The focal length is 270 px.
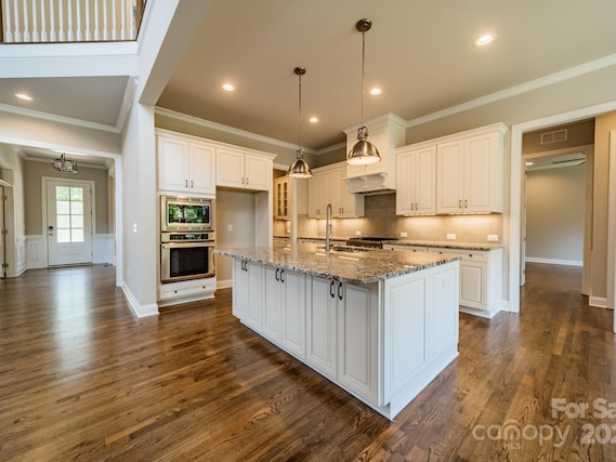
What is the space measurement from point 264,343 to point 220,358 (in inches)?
18.1

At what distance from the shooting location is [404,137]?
473 centimetres

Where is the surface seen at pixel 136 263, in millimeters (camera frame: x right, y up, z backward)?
(-2342, -447, -3743)

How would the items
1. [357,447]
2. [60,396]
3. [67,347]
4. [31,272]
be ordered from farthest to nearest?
[31,272]
[67,347]
[60,396]
[357,447]

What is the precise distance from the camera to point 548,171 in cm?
776

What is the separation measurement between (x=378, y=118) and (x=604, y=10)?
2.65m

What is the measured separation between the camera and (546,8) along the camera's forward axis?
214 cm

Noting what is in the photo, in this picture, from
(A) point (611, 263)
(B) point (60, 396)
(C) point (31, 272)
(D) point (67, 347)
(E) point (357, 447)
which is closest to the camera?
(E) point (357, 447)

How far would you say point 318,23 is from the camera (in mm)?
2361

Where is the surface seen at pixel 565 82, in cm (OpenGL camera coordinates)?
(313, 180, -311)

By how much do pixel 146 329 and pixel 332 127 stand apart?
4.26m

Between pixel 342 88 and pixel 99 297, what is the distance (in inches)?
197

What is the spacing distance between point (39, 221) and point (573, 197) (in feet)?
48.1

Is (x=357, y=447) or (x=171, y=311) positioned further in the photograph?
(x=171, y=311)

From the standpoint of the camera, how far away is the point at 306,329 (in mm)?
2185

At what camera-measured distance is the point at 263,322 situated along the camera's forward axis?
2.78m

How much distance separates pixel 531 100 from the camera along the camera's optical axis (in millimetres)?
3371

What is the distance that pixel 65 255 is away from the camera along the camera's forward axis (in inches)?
299

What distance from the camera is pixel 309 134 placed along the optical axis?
212 inches

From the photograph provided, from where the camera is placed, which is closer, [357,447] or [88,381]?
[357,447]

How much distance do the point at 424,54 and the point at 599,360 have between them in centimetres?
334

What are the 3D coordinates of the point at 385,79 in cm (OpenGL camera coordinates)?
(98, 189, -328)
